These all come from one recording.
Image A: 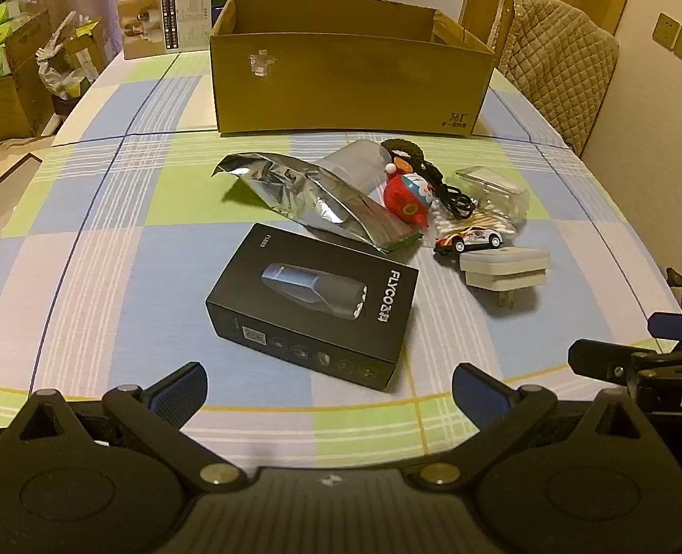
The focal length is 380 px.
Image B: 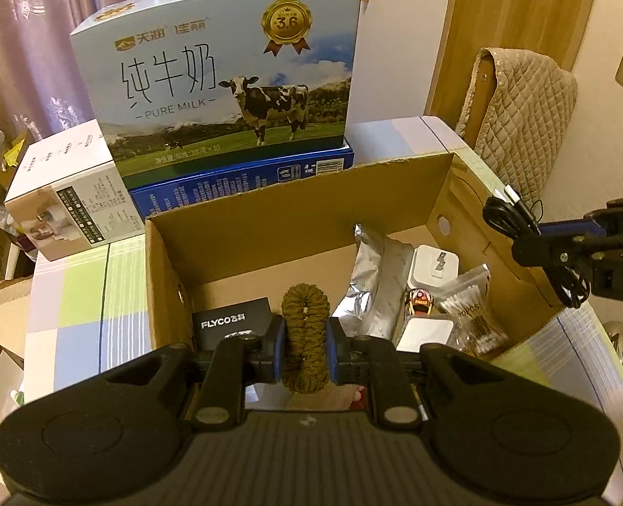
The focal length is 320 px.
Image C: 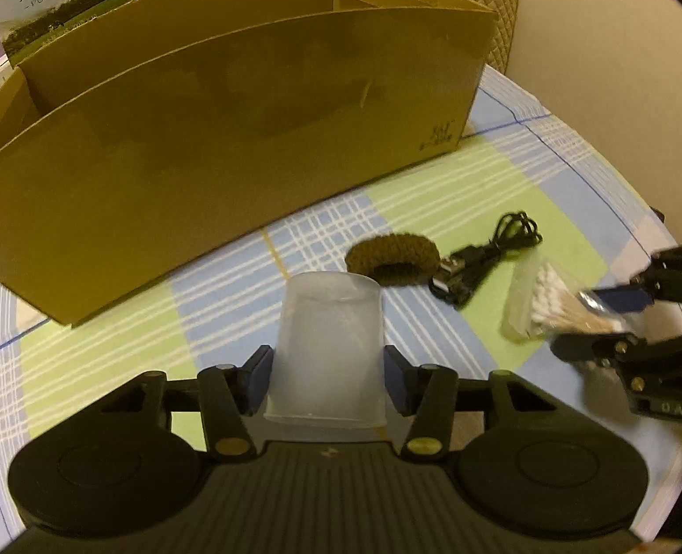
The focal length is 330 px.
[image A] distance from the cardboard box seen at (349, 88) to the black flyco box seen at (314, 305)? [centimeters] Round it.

28 centimeters.

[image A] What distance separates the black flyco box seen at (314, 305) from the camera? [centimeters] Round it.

23 centimeters.

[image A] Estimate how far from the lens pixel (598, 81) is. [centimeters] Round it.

78 centimeters.

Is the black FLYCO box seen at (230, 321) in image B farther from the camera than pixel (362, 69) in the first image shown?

No.

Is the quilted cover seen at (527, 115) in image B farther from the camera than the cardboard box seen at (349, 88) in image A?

Yes.

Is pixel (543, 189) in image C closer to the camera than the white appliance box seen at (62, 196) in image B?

Yes.

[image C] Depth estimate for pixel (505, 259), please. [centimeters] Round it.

20 centimeters.

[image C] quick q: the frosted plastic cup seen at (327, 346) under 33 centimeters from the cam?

Yes.

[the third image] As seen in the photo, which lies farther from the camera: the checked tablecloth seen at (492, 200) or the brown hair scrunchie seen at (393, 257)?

The checked tablecloth.

